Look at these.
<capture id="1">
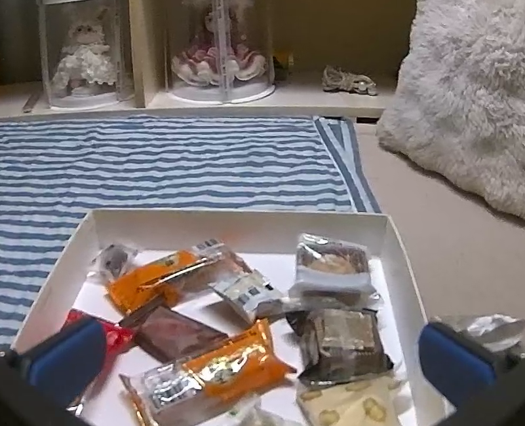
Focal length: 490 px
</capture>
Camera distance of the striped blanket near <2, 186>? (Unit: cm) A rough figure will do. 59
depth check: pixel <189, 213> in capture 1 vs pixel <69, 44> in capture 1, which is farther pixel <69, 44> in capture 1
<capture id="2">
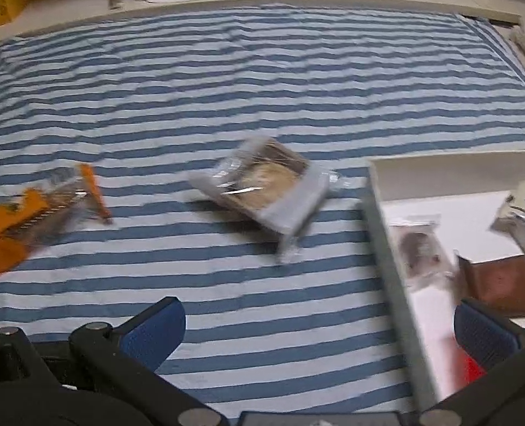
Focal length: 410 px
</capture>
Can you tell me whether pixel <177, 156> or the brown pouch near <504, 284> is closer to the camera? brown pouch near <504, 284>
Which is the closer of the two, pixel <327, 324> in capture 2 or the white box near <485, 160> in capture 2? pixel <327, 324> in capture 2
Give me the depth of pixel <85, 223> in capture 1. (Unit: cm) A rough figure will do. 48
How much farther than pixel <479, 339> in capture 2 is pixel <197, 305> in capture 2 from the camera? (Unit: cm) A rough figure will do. 16
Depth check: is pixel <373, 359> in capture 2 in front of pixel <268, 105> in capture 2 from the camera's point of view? Yes
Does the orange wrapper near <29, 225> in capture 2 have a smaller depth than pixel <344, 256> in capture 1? Yes
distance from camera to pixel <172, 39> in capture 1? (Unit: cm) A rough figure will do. 82
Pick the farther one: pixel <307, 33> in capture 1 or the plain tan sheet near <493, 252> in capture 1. pixel <307, 33> in capture 1
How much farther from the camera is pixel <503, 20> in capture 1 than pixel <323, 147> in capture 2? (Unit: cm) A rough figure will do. 17
